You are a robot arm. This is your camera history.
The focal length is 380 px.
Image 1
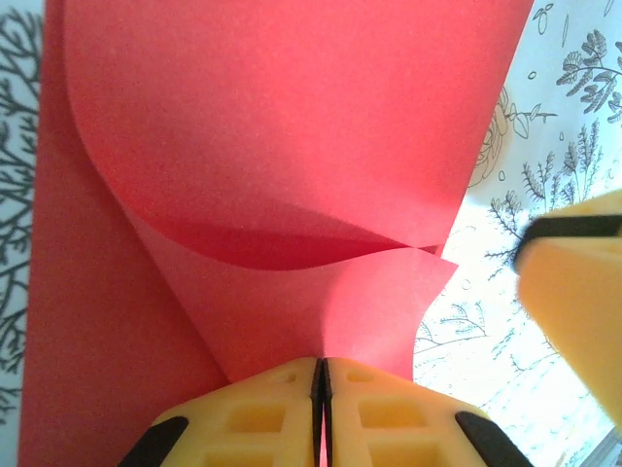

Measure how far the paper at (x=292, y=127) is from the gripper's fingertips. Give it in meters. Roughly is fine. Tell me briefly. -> 0.06 m, roughly.
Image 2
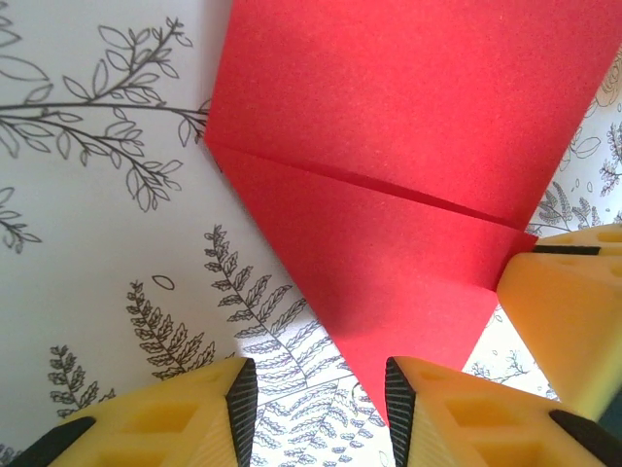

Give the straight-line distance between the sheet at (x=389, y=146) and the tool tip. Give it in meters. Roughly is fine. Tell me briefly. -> About 0.06 m from the sheet at (x=389, y=146).
